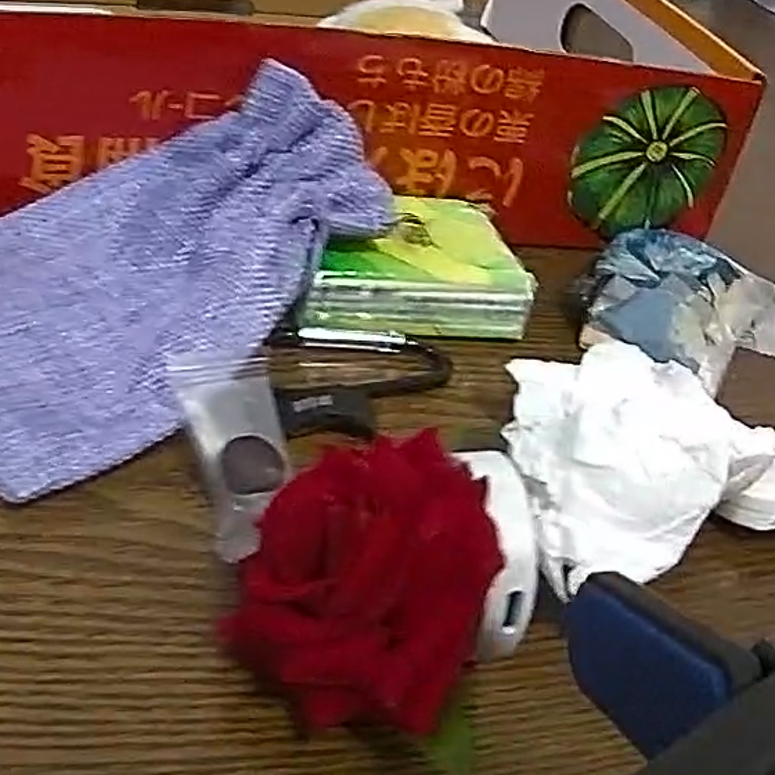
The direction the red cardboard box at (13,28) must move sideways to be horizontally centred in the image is right.
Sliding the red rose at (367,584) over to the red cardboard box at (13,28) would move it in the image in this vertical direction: up.
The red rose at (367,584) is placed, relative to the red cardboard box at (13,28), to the right in this shot.
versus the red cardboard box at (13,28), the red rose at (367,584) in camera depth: closer
